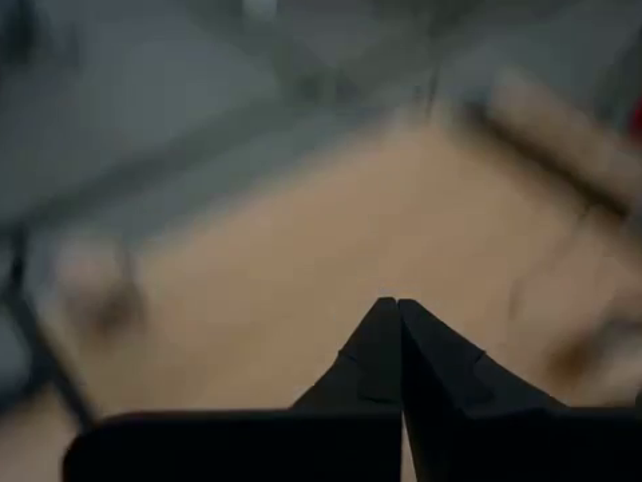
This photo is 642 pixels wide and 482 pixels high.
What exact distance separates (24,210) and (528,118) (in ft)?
4.933

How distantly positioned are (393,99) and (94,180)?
1336 millimetres

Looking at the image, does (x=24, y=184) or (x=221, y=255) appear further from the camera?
(x=24, y=184)

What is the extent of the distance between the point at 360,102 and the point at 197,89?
732 millimetres

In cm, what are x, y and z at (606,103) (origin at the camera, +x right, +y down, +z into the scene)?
(161.6, -77.8, 230.4)

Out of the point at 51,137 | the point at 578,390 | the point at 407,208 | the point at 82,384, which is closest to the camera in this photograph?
the point at 82,384

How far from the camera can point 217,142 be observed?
5.793 feet

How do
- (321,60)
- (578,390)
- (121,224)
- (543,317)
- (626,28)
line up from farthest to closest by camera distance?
(626,28)
(321,60)
(121,224)
(543,317)
(578,390)

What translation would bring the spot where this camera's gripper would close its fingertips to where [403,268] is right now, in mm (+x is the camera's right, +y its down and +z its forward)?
(44, 1, 222)

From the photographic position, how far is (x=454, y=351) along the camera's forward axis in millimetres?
74

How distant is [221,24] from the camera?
2311 millimetres

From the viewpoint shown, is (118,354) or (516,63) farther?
(516,63)

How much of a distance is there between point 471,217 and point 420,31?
2.535 meters

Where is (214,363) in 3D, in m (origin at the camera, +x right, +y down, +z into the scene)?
(-0.064, 0.075, 0.270)

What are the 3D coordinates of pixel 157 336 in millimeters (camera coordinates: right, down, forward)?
(-101, 59, 277)

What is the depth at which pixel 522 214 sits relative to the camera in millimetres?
380

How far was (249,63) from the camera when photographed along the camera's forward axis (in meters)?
2.129

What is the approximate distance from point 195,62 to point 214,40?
0.216 m

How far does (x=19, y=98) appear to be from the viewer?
178.6cm

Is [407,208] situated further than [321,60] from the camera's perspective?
No

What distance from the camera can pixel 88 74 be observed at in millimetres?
1929

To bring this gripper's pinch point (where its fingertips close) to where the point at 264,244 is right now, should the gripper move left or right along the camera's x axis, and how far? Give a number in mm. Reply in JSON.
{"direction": "left", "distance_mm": 62}

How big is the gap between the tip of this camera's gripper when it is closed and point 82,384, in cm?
22.3

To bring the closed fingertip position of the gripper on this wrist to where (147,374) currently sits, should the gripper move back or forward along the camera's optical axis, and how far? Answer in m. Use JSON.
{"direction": "forward", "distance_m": 0.154}

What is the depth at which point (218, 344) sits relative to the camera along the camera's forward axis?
278mm

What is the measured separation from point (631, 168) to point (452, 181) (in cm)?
48.7

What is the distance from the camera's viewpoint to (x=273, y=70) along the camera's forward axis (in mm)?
2115
